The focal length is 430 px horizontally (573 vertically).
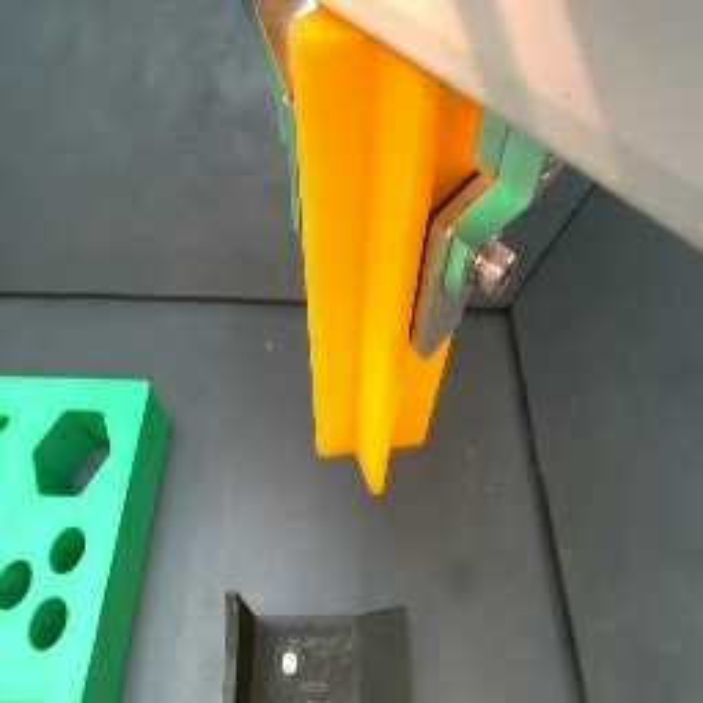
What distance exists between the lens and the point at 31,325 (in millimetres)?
399

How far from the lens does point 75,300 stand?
411mm

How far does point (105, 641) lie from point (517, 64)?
0.310 metres

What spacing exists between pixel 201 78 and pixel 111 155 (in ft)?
0.319

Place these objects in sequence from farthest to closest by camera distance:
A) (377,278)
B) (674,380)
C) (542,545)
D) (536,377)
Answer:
(536,377) → (542,545) → (674,380) → (377,278)

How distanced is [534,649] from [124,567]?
282 millimetres

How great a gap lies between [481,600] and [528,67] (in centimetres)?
30.2

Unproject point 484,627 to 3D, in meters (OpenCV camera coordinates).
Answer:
(0.100, 0.144, 0.301)

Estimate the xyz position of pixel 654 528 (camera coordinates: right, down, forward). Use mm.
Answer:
(201, 84, 275)

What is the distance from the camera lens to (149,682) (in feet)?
0.931

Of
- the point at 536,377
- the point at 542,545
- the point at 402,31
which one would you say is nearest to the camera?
the point at 402,31

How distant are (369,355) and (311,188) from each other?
2.19 inches

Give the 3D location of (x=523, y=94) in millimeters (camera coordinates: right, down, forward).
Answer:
(29, -31, 69)

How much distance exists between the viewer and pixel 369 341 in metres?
0.151

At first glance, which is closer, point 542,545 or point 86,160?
point 542,545

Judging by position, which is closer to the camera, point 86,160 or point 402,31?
point 402,31

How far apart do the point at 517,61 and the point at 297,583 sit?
297 millimetres

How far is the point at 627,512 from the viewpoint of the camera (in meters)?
0.288

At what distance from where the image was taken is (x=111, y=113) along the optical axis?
37.2cm

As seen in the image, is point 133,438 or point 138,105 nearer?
point 133,438

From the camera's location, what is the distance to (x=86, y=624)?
0.252 m

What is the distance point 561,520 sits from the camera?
318mm

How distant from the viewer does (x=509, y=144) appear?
0.099 m
